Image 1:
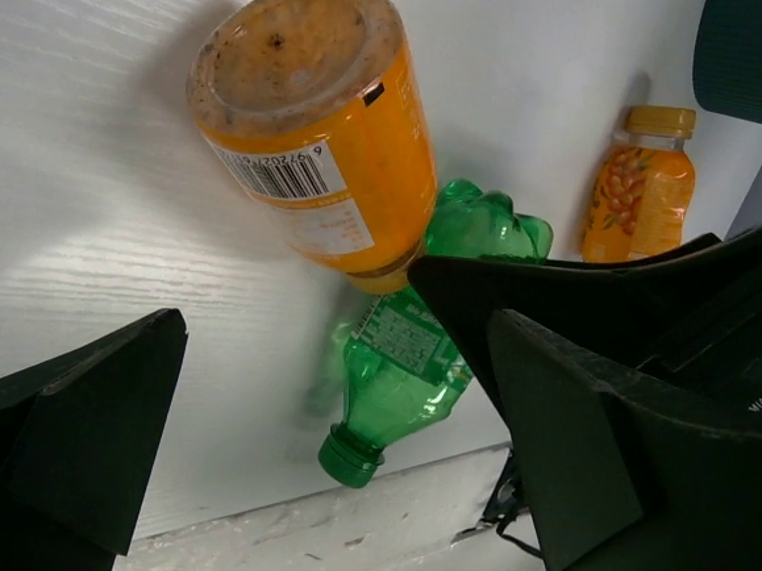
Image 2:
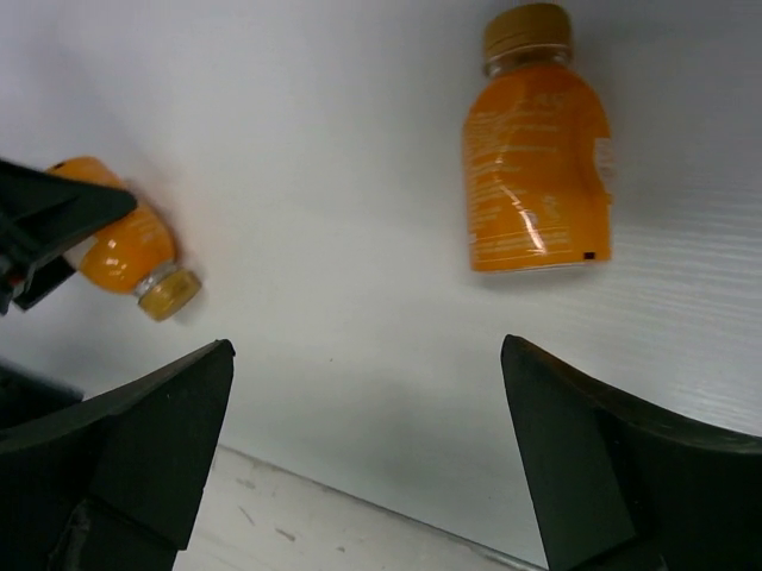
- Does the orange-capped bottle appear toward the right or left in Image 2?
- Right.
